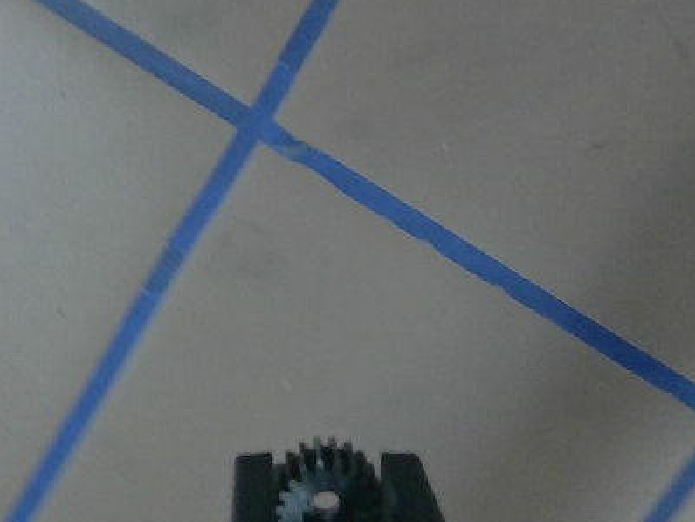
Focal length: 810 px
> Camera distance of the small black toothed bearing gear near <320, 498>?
15.7 cm
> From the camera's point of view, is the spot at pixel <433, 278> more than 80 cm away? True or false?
false
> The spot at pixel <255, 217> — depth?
33.6 cm
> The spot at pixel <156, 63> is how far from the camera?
31.9 cm
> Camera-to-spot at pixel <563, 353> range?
35.7 cm
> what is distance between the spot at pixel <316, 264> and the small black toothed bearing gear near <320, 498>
19.0 cm
